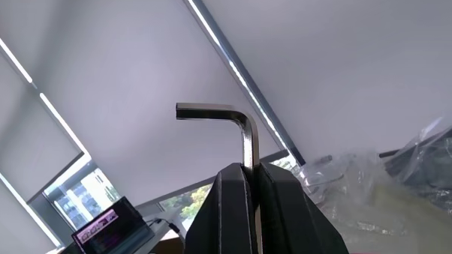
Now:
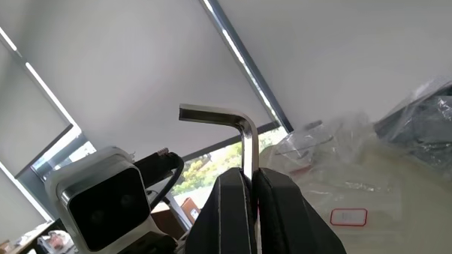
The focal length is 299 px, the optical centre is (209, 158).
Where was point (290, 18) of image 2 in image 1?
[296, 53]
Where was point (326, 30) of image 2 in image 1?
[333, 65]
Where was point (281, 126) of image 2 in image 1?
[290, 155]
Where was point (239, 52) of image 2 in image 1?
[246, 83]
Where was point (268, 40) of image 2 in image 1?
[275, 73]
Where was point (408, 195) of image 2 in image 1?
[423, 242]
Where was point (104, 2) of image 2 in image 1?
[116, 39]
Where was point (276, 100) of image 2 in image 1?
[285, 130]
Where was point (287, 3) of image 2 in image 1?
[293, 39]
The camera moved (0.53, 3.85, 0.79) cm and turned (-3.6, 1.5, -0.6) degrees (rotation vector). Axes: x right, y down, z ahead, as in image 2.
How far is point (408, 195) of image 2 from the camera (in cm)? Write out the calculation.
Same point in image 1: (423, 242)
Lens distortion: small
Without the rotation = (423, 242) rotated by (3.6, -1.5, 0.6) degrees = (407, 223)
Disparity in y = 223 - 195 = 28 px
Pixels from centre = 223 - 158 = 65 px
Depth = (focal length * move down - pixels from centre * move ahead) / disparity = (299 * 3.85 - 65 * 0.79) / 28 = (1151.15 - 51.35) / 28 = 1099.8 / 28 = 39.3 cm
